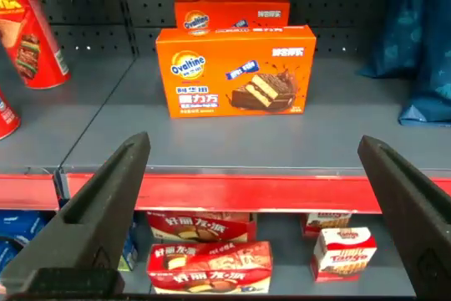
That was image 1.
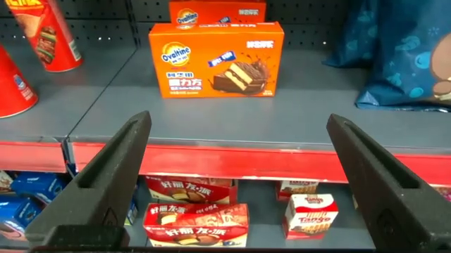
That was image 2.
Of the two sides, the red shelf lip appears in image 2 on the left.
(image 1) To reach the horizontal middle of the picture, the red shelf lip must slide right.
